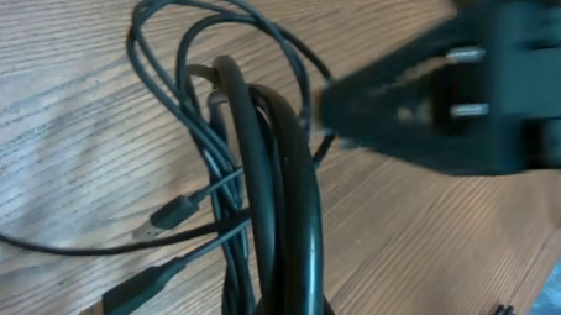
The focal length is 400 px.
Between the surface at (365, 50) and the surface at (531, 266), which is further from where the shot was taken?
The surface at (531, 266).
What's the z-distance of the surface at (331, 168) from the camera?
0.448 m.
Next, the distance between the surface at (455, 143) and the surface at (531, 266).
0.674 m.
